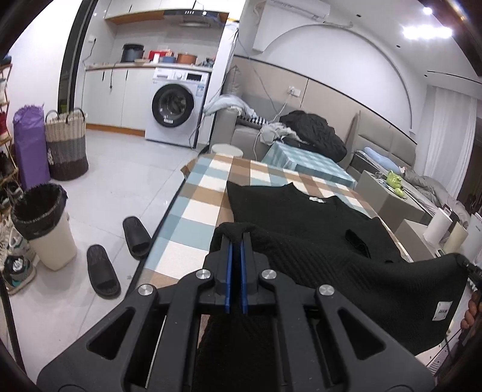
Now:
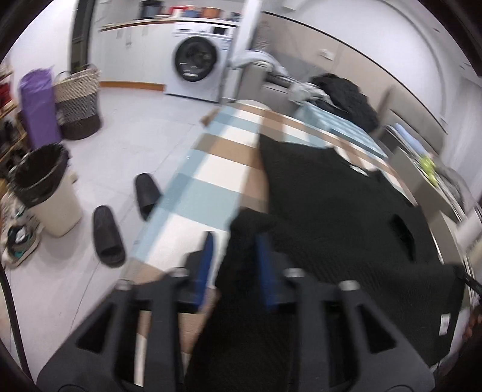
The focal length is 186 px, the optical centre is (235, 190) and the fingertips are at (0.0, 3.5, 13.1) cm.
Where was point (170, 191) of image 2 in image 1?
[165, 226]
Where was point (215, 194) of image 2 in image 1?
[198, 228]
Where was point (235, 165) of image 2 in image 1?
[211, 207]
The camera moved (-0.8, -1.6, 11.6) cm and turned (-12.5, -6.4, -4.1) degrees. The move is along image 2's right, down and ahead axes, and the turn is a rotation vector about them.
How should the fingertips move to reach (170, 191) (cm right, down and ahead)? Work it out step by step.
Same point in image 1: (165, 226)
Lens distortion: too large to triangulate
Estimated depth ≈ 23.5 cm
Right of the camera ≈ -8.5 cm
Down from the camera ≈ 0.1 cm
From the fingertips = (right, down, depth) - fingertips = (-8.5, 0.1, 23.5) - (0.0, 3.5, 13.1) = (-8.5, -3.4, 10.4) cm
Is that point where the fingertips would close? no
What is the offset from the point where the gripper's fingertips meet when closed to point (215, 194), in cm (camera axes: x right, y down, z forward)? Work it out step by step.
Same point in image 1: (198, 228)
Lens distortion: too large to triangulate
Estimated depth ≈ 25.3 cm
Right of the camera ≈ -2.8 cm
Down from the camera ≈ 0.4 cm
From the fingertips = (right, down, depth) - fingertips = (-2.8, 0.4, 25.3) - (0.0, 3.5, 13.1) = (-2.8, -3.1, 12.2) cm
Is that point where the fingertips would close? no
